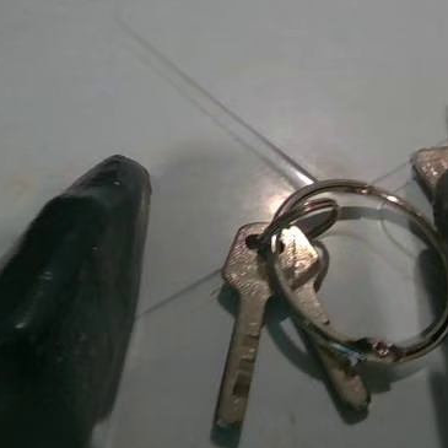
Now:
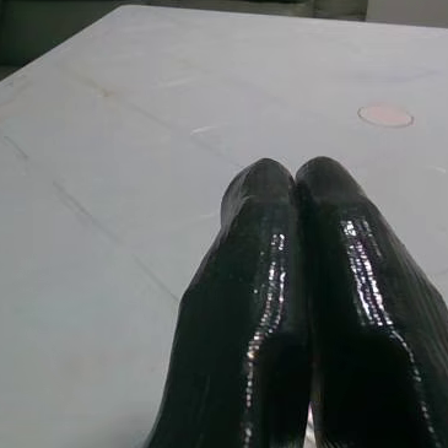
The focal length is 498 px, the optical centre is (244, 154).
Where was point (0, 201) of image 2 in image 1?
out of view
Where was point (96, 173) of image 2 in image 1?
out of view
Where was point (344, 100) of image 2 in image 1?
out of view
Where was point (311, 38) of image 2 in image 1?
out of view
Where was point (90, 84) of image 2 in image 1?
out of view
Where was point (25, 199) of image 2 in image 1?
out of view
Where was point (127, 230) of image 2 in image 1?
out of view
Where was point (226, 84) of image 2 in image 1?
out of view
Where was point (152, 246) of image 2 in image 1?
[147, 6]
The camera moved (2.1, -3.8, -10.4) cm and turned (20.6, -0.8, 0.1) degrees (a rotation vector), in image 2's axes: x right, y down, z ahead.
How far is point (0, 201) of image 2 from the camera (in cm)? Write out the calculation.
In image 1: out of view, so can't triangulate
Estimated depth ≈ 30.3 cm
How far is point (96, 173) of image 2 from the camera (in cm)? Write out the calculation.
In image 1: out of view, so can't triangulate
Estimated depth ≈ 33.5 cm
